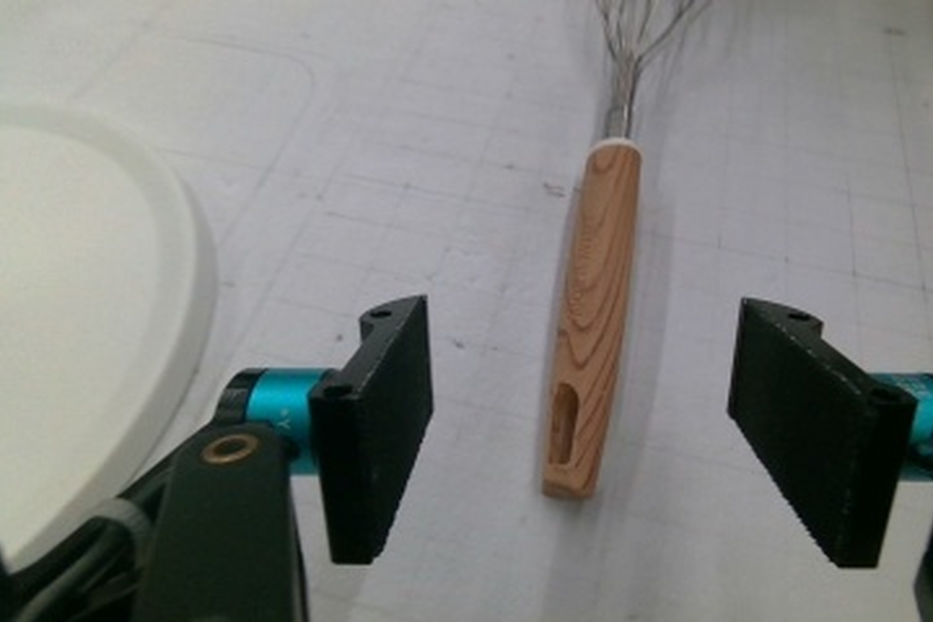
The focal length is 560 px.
<question>I'm about to grab the wooden handle. How wide is it? In centimetres, please.</question>
<answer>2 cm</answer>
<question>Please tell me the depth of the wooden handle as seen from the camera. In centimetres, please.</question>
<answer>18 cm</answer>
